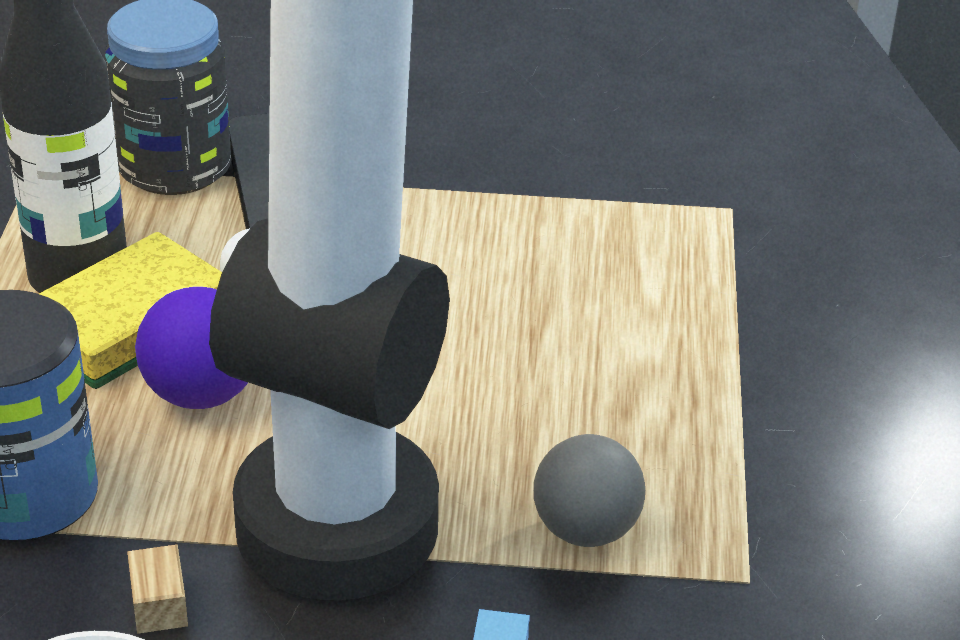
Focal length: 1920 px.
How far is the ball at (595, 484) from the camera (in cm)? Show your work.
Actual span ≈ 5.5 cm
Endpoints: (550, 530), (628, 451)
Span in the image = √((628 - 550)² + (530 - 451)²) = 111 px
Distance from the camera = focal length × actual span / span in the image = 1920 × 5.5 / 111 = 95.1 cm
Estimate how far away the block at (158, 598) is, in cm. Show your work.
Actual span ≈ 4.0 cm
Endpoints: (152, 548), (163, 629)
Span in the image = √((163 - 152)² + (629 - 548)²) = 82 px
Distance from the camera = focal length × actual span / span in the image = 1920 × 4.0 / 82 = 93.7 cm
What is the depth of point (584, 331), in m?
1.120
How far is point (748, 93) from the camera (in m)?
1.334
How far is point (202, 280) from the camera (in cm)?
110.5
